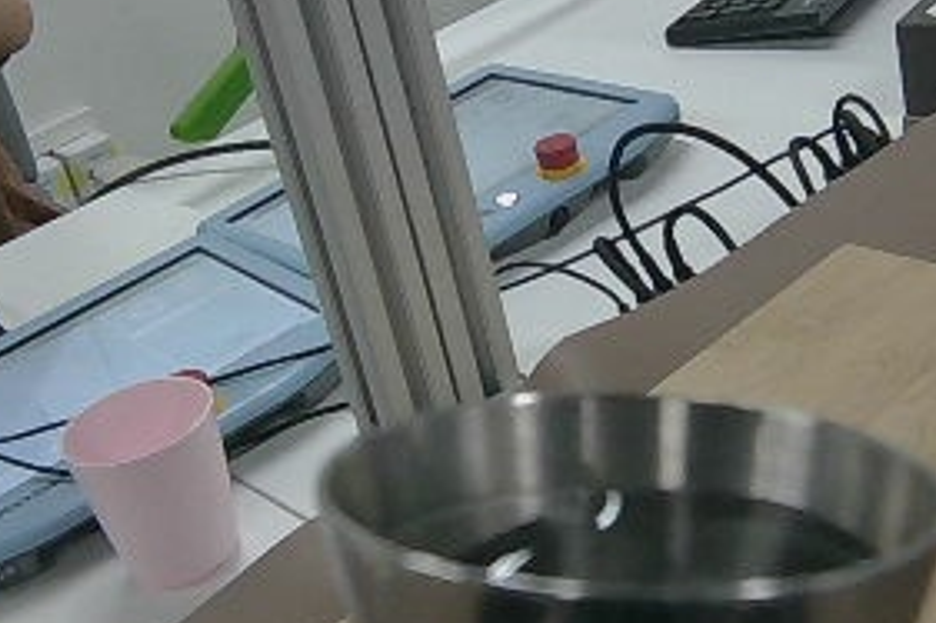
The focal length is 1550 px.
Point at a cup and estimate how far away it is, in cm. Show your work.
Location: (144, 444)
Edges: (132, 387), (170, 586)
Span in pixels = sqrt((170 - 132)**2 + (586 - 387)**2) = 203 px
Physical span ~ 10.1 cm
Distance = focal length * physical span / span in pixels = 1550 * 10.1 / 203 = 77.1 cm
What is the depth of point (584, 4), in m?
1.439
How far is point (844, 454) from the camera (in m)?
0.126
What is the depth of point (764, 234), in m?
0.723
